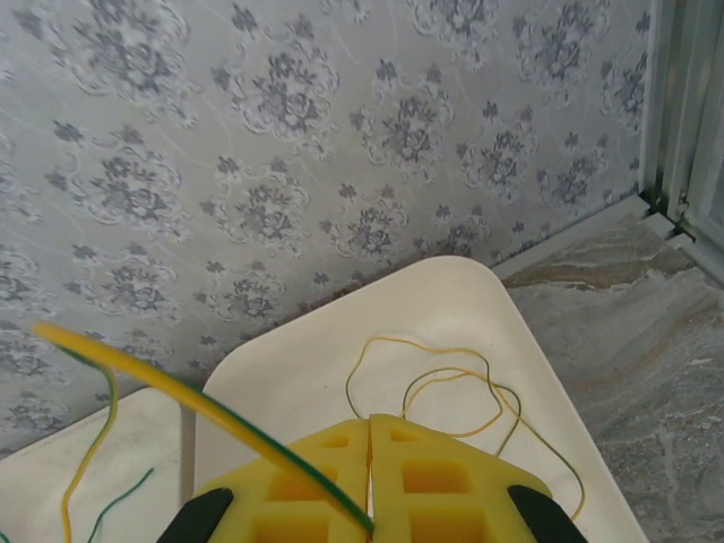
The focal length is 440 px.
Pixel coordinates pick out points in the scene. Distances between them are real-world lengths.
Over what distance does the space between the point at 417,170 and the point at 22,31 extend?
238mm

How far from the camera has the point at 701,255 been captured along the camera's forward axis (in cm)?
35.8

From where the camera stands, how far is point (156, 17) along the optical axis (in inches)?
8.60

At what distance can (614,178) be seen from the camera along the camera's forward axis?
39.4 centimetres

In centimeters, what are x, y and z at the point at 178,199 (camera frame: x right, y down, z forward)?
(-12.2, -4.8, 28.9)

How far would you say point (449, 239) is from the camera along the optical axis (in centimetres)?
38.8

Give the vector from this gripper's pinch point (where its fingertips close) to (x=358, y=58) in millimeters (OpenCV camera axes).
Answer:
(-4, -162, 166)

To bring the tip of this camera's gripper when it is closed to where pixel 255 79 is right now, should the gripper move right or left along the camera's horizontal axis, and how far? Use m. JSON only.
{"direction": "left", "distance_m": 0.063}

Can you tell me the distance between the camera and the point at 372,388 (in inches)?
14.87

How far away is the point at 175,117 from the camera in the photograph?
9.97 inches

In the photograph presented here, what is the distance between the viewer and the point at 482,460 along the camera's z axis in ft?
0.230

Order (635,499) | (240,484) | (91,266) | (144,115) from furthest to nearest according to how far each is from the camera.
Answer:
(91,266) → (635,499) → (144,115) → (240,484)

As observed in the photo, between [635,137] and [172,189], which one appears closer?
[172,189]

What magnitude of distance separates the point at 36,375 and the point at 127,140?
0.764 feet

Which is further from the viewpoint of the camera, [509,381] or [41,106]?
[509,381]

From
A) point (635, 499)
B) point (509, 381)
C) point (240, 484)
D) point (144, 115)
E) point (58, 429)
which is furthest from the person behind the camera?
point (58, 429)

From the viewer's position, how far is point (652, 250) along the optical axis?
1.183ft

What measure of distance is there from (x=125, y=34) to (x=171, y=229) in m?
0.123

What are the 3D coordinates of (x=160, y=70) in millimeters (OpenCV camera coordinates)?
(-109, -108, 235)

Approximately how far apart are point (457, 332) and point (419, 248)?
0.078 m

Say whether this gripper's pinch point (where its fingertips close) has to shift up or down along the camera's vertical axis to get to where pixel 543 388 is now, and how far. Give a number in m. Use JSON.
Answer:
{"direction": "down", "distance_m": 0.040}

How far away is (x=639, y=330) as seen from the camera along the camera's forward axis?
1.068 ft

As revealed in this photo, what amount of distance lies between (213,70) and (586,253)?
32.4 cm

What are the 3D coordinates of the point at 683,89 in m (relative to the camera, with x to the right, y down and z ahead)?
(0.236, -0.134, 0.322)

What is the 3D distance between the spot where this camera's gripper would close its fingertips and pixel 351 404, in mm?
291

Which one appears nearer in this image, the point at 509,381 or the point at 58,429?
the point at 509,381
